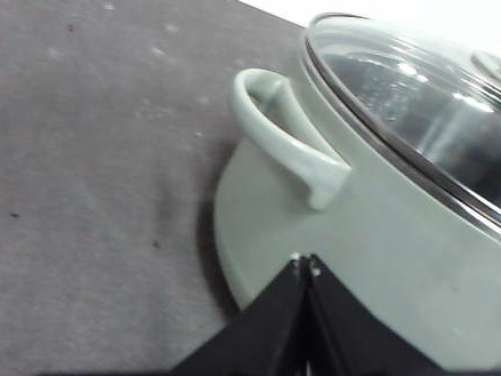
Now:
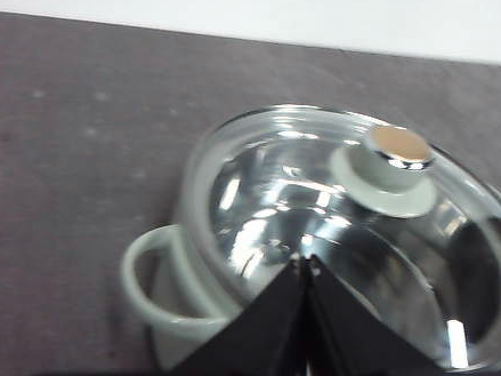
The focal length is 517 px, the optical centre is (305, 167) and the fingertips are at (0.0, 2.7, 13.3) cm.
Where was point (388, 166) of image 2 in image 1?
out of view
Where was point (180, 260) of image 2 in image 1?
[294, 103]
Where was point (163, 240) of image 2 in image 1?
[272, 86]
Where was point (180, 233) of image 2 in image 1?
[292, 85]
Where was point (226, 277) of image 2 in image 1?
[364, 111]
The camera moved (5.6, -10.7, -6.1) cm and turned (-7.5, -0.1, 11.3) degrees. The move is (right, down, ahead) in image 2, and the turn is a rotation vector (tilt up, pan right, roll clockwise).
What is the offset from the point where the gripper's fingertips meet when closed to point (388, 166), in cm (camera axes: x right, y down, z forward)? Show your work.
Match in image 1: out of view, so can't triangulate
Estimated depth: about 29.7 cm
Right of the camera = (x - centre x) * depth / focal length = (388 - 305) * 29.7 / 517 = 4.8 cm
Down from the camera = (y - centre y) * depth / focal length = (166 - 167) * 29.7 / 517 = -0.1 cm
From the fingertips = (right, down, depth) - fingertips = (4.8, -0.1, 29.7) - (0.0, 2.7, 13.3) = (4.8, -2.8, 16.4) cm
Between the fingers? no
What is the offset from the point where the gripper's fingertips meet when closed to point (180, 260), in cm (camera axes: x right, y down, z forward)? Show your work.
Match in image 1: (294, 103)
Lens distortion: small
With the camera's turn undone = (294, 103) rotated by (7.5, 0.1, -11.3) degrees = (275, 37)
Parallax in y = 37 - 260 = -223 px
Pixels from centre = 37 - 167 = -130 px
Depth = (focal length * move down - pixels from centre * move ahead) / parallax = (517 * (-10.7) - (-130) * (-6.1)) / (-223) = (-5531.9 - 793) / (-223) = -6324.9 / (-223) = 28.4 cm
Right of the camera = (x - centre x) * depth / focal length = (180 - 305) * 28.4 / 517 = -6.9 cm
Down from the camera = (y - centre y) * depth / focal length = (260 - 167) * 28.4 / 517 = 5.1 cm
From the fingertips = (right, down, depth) - fingertips = (-6.9, 5.1, 28.4) - (0.0, 2.7, 13.3) = (-6.9, 2.4, 15.1) cm
Between the fingers? no
